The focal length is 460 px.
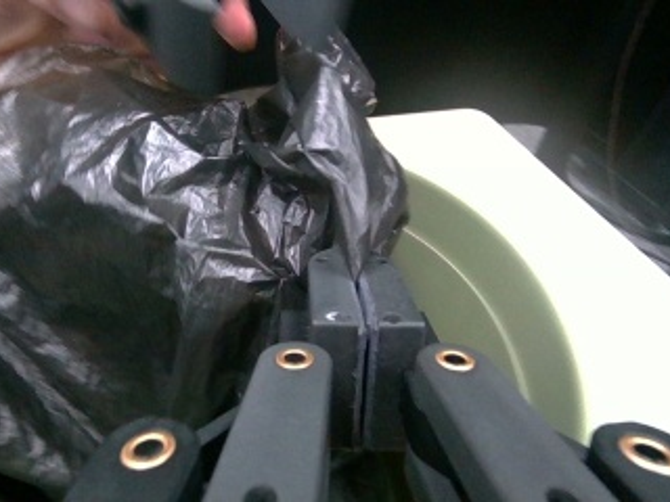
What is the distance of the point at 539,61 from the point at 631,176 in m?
0.48

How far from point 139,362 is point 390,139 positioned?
1.732 feet

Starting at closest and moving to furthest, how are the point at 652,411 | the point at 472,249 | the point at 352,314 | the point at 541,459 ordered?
the point at 541,459 < the point at 352,314 < the point at 472,249 < the point at 652,411

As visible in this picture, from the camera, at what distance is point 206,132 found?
141mm

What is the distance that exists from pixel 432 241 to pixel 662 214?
159.8 centimetres

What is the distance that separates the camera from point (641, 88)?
1.37 m

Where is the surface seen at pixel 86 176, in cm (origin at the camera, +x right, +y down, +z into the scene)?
(-7.1, -2.1, 12.6)

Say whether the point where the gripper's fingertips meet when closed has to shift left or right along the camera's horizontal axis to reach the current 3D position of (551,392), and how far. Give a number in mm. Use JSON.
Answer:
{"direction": "right", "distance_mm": 70}

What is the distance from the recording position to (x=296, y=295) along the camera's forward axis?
0.374ft

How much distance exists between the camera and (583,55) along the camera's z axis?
138.1 centimetres

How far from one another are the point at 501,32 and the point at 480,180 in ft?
3.00

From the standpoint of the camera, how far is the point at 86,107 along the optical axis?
14.5cm

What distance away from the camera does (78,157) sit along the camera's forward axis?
0.13m

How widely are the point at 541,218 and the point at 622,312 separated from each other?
5.20 inches

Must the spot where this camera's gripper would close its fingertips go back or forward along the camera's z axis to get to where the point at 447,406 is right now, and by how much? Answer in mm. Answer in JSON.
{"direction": "back", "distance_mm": 49}

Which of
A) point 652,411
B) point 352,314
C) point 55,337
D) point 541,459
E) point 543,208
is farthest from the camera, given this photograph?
point 543,208

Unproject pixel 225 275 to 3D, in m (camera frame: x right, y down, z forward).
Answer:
(-0.028, 0.006, 0.114)

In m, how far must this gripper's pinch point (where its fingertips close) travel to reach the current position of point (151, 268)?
0.05

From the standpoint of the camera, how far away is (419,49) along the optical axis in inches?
47.61

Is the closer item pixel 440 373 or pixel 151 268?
pixel 440 373

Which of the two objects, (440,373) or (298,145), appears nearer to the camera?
(440,373)

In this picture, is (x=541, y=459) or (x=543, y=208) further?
(x=543, y=208)

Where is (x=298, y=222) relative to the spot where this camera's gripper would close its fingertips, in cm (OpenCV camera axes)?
(-1.0, -1.4, 1.2)

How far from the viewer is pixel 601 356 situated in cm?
39.4

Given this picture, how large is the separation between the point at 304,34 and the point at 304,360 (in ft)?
0.24

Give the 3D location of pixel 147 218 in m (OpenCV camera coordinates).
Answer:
(-0.051, -0.009, 0.119)

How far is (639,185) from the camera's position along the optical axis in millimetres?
1492
